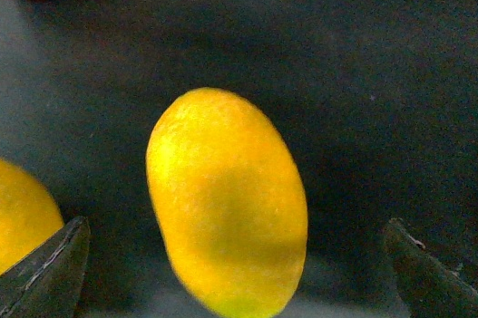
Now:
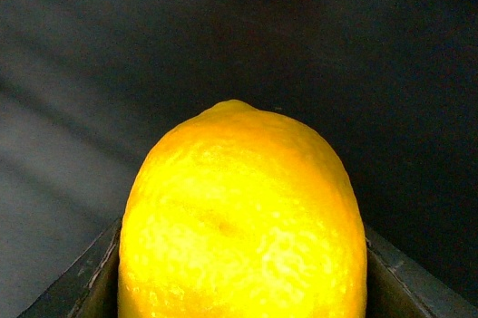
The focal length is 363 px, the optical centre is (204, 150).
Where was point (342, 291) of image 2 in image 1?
moved
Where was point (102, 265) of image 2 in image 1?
on the gripper
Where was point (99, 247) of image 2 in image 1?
on the gripper
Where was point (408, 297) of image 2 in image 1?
on the gripper
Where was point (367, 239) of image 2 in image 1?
on the gripper
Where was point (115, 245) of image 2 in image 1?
on the gripper
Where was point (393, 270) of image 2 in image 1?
on the gripper
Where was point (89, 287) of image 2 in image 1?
on the gripper
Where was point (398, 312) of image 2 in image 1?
on the gripper
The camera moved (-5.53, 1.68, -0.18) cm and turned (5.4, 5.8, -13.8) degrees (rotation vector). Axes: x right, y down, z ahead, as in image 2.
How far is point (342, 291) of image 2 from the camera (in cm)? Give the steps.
Same point in image 1: it moved, so can't triangulate
Depth: about 6.8 cm
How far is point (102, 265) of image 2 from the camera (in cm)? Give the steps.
Same point in image 1: it moves with the camera, so can't triangulate
Depth: about 7.3 cm
